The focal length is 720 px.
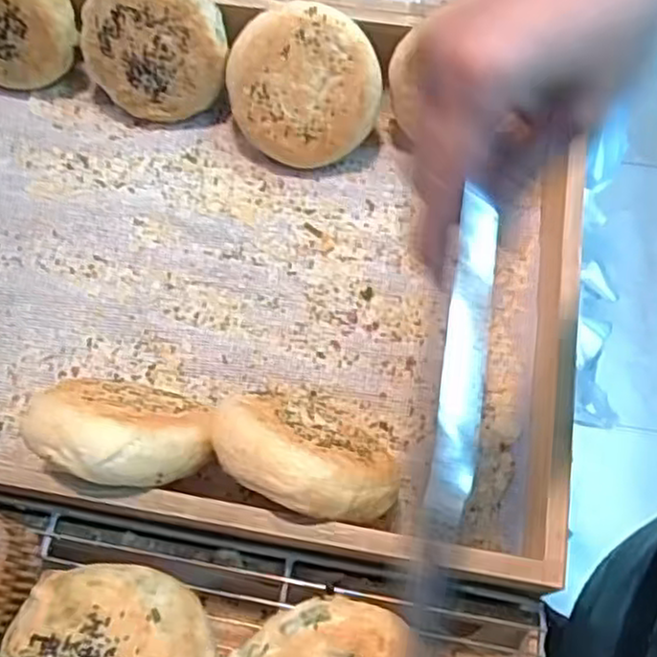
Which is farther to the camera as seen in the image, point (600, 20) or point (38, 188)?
point (38, 188)

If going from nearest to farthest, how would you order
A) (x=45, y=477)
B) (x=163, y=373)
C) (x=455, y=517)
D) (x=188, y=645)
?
(x=188, y=645) → (x=45, y=477) → (x=455, y=517) → (x=163, y=373)

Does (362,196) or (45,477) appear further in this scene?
(362,196)

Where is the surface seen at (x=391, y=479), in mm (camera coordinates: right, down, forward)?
(37, 90, 428)

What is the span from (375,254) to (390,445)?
153 mm

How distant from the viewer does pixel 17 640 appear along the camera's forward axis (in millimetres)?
378

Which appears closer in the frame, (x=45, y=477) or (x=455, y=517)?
(x=45, y=477)

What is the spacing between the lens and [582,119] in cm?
25.4

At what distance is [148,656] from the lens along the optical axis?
0.37m

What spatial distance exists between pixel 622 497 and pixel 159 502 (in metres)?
1.10

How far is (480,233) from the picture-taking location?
0.28 metres

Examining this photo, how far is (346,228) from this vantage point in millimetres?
571

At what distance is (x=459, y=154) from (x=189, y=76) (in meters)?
0.39

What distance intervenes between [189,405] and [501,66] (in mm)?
309

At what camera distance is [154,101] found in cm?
60.0

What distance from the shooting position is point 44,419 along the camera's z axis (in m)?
0.41

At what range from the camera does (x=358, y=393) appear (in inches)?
20.18

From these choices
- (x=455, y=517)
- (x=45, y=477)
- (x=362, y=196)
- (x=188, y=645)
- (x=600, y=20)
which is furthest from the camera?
(x=362, y=196)

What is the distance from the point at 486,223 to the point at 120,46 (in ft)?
1.37

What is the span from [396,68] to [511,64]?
338mm

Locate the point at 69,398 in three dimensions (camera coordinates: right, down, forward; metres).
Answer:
(-0.151, 0.041, 0.422)

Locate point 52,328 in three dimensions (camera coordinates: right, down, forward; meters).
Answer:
(-0.209, 0.000, 0.546)

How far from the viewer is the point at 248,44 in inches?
21.66
